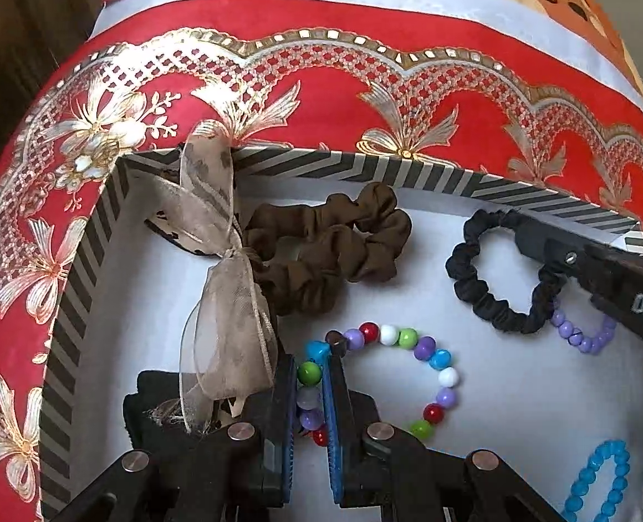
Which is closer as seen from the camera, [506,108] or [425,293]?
[425,293]

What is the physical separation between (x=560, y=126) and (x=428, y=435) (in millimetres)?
256

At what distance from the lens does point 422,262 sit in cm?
16.8

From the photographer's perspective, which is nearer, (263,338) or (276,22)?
(263,338)

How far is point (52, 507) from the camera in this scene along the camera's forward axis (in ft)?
0.245

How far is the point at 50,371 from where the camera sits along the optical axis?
9.7 centimetres

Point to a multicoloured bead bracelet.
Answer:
[439,362]

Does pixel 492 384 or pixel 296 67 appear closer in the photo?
pixel 492 384

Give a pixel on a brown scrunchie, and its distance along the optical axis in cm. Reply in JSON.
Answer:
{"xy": [333, 256], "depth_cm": 14.3}

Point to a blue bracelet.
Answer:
[597, 489]

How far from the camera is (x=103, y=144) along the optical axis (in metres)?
0.191

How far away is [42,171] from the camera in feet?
0.588

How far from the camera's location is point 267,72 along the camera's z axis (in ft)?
0.647

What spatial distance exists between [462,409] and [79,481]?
17.5cm

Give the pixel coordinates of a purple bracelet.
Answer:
[579,338]

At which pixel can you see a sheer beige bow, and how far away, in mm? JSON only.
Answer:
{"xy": [223, 312], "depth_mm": 110}

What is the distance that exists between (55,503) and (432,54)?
0.334m

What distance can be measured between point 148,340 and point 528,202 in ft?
0.690

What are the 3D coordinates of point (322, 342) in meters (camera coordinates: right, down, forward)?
(0.001, 0.032, 0.133)

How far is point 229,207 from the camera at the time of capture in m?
0.136

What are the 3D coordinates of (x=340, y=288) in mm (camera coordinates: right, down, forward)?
(9, 13, 158)

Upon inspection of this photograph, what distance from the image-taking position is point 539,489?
0.120 meters

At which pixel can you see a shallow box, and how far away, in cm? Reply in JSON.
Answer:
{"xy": [367, 168], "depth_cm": 15.6}
